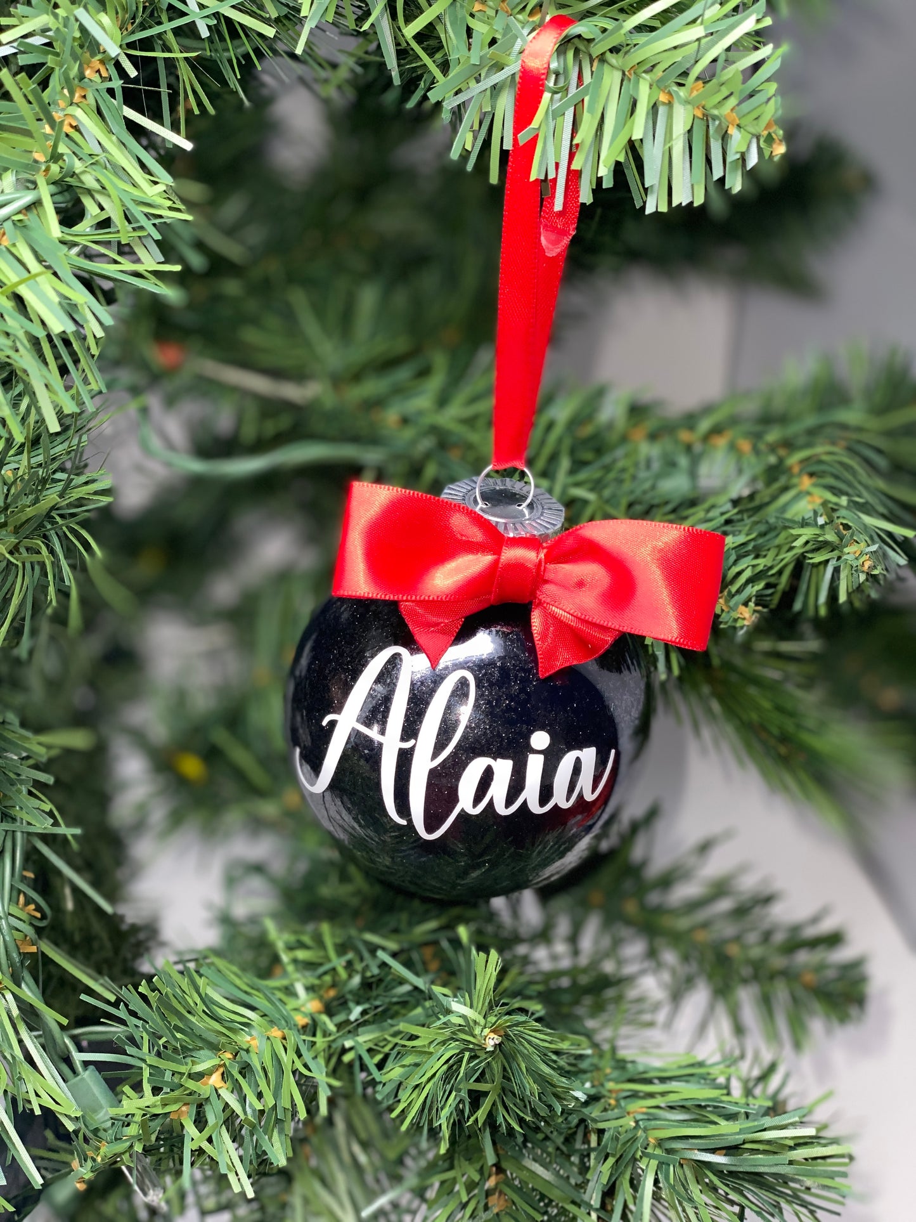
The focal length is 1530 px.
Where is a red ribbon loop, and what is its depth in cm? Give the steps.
Position in the image: (530, 259)
Edges: (512, 465), (552, 17)
Span in pixels = √((552 - 512)² + (465 - 17)²) = 450 px
Real span ≈ 9.7 cm
Distance = focal length × real span / span in pixels = 1530 × 9.7 / 450 = 33.0 cm
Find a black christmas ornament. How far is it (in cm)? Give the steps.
Position in the image: (461, 736)
Edges: (288, 714), (632, 761)
Span in pixels = √((632 - 288)² + (761 - 714)²) = 347 px
Real span ≈ 7.6 cm
Distance = focal length × real span / span in pixels = 1530 × 7.6 / 347 = 33.5 cm
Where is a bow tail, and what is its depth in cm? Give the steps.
Position in the image: (566, 638)
Edges: (532, 633), (611, 644)
Span in pixels = √((611 - 532)² + (644 - 633)²) = 80 px
Real span ≈ 1.7 cm
Distance = focal length × real span / span in pixels = 1530 × 1.7 / 80 = 32.5 cm
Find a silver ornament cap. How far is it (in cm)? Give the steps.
Position in the image: (509, 505)
Edges: (449, 485), (562, 522)
Span in pixels = √((562 - 449)² + (522 - 485)²) = 119 px
Real span ≈ 2.7 cm
Distance = focal length × real span / span in pixels = 1530 × 2.7 / 119 = 34.7 cm
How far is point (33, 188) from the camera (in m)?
0.315
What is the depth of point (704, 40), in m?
0.310
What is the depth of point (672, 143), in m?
0.311
